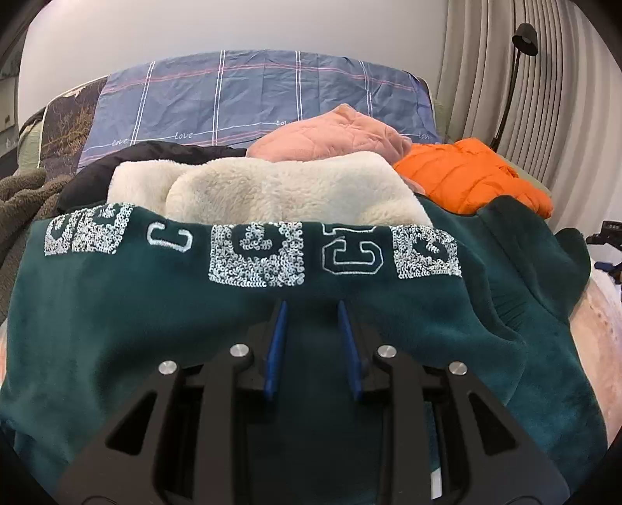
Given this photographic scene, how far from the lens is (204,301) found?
110 mm

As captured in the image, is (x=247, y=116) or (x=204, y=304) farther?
(x=247, y=116)

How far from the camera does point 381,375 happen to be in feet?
0.230

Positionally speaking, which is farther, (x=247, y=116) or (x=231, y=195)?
(x=247, y=116)

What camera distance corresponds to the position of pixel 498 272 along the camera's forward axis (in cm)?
18.2

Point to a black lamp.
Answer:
(525,39)

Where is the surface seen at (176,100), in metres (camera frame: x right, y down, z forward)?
(-0.493, -0.529, 0.639)

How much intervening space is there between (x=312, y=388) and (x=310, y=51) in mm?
1176

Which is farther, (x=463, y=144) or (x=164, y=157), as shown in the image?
(x=463, y=144)

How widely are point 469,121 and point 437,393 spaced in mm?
1442

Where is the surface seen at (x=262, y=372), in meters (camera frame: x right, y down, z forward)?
(-0.017, 0.042, 0.070)

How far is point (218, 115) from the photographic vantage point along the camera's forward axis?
695 mm

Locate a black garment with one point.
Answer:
[156, 155]

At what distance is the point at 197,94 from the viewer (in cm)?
66.2

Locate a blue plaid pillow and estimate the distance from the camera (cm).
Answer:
(253, 89), 72.1 cm

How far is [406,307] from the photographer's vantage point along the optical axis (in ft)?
0.405

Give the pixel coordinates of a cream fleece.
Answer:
[272, 187]

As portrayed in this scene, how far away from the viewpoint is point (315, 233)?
0.130m

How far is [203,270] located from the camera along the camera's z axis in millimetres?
117

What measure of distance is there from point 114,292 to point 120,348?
0.099 ft

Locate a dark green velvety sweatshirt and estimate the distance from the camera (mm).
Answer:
[156, 311], 98 mm

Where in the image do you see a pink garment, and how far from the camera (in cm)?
(331,132), 23.7 cm

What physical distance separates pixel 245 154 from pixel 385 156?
0.509ft
